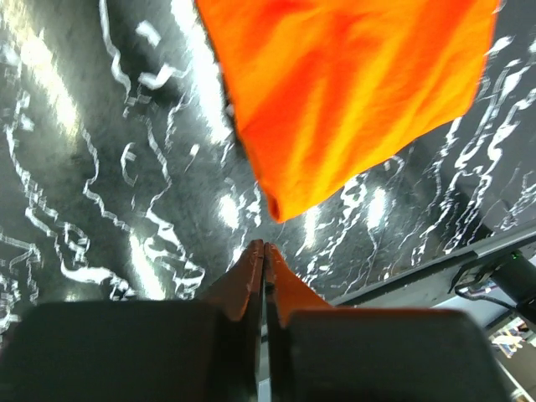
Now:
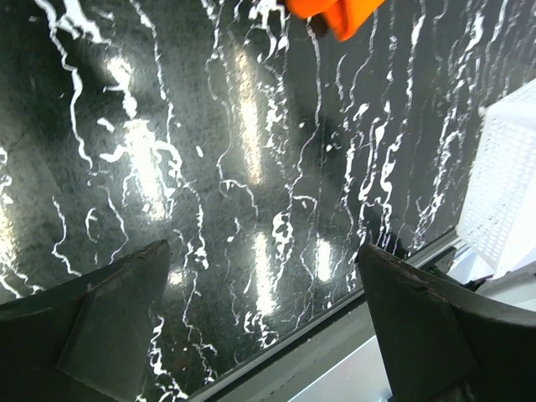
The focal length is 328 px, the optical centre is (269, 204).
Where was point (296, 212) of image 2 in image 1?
[374, 173]
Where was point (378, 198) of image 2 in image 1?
[478, 167]
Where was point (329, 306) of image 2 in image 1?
[385, 277]
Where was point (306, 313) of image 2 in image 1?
[359, 281]
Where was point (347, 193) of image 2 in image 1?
[443, 156]
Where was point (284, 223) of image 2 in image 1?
[357, 184]
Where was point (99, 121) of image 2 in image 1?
[140, 28]
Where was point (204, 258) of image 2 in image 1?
[257, 214]
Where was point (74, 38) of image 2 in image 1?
out of view
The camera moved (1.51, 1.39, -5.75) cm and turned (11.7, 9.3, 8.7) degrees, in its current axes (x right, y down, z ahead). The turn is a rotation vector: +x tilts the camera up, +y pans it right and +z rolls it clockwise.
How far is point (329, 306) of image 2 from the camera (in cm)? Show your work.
Same point in image 1: (385, 277)
Lens distortion: small
Without the rotation = (385, 277) rotated by (-11.7, -9.3, -8.7) degrees = (348, 331)
Shift in y = 331 - 306 = 25 px
Pixels from centre = 331 - 204 = 127 px
Depth = (focal length * move down - pixels from centre * move ahead) / shift = (328 * 1.39 - 127 * (-5.75)) / 25 = (455.92 - (-730.25)) / 25 = 1186.17 / 25 = 47.4 cm
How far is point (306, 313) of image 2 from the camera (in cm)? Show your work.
Same point in image 1: (359, 281)
Lens distortion: small
Without the rotation = (359, 281) rotated by (-11.7, -9.3, -8.7) degrees = (324, 341)
Shift in y = 341 - 313 = 28 px
Pixels from centre = 341 - 204 = 137 px
Depth = (focal length * move down - pixels from centre * move ahead) / shift = (328 * 1.39 - 137 * (-5.75)) / 28 = (455.92 - (-787.75)) / 28 = 1243.67 / 28 = 44.4 cm
